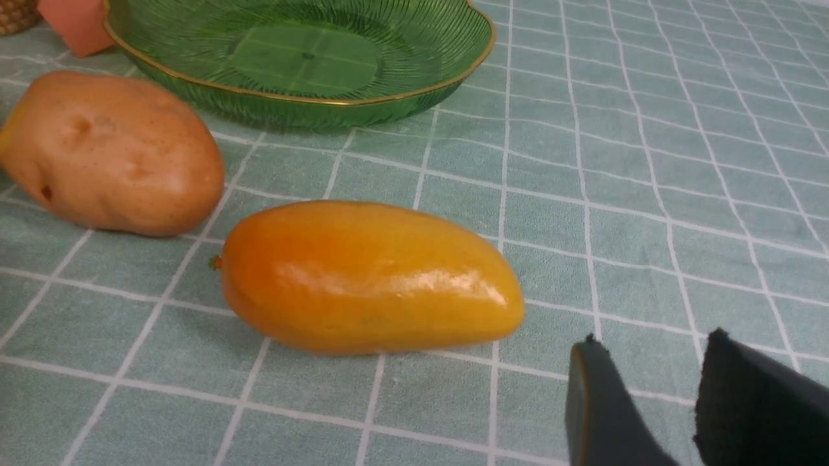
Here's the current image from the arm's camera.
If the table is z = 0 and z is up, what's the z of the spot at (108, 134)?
Its height is 5.3 centimetres.
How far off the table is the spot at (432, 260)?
Its height is 5.2 centimetres.
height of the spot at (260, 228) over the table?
It's 5.0 centimetres up.
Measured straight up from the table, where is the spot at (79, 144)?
It's 5.0 centimetres up.
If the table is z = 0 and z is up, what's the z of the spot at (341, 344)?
Its height is 2.6 centimetres.
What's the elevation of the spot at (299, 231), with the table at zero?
It's 5.4 centimetres up.
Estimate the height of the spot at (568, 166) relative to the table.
Its height is 0.0 centimetres.
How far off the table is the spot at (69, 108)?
It's 5.8 centimetres up.
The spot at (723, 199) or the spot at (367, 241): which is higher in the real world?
It's the spot at (367, 241).
